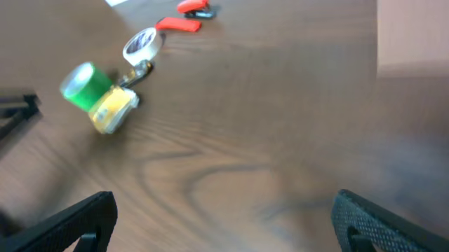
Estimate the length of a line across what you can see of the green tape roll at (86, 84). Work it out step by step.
Actual size ≈ 8.6 cm
Edges: (70, 101), (99, 70)
Size in pixels = √((99 − 70)² + (101 − 70)²) = 42 px
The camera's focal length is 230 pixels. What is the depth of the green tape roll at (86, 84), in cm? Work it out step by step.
Depth = focal length × actual size ÷ size in pixels = 230 × 8.6 ÷ 42 = 47.1 cm
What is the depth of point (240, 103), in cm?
29.0
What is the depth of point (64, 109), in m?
0.55
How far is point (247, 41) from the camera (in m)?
0.36
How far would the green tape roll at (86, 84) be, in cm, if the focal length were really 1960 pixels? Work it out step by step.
Depth = focal length × actual size ÷ size in pixels = 1960 × 8.6 ÷ 42 = 401.3 cm
